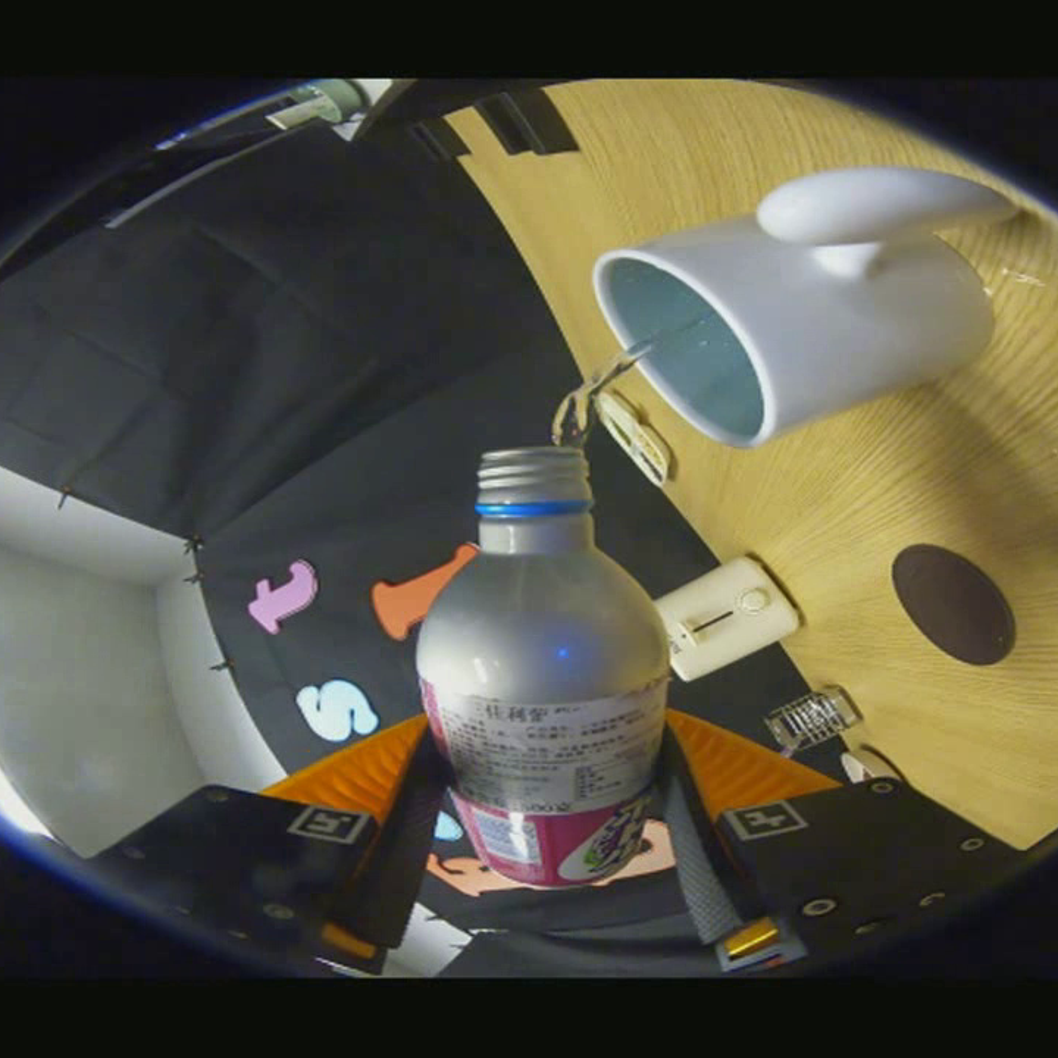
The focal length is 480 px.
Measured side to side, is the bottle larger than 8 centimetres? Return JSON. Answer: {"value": false}
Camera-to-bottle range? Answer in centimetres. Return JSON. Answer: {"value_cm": 9.7}
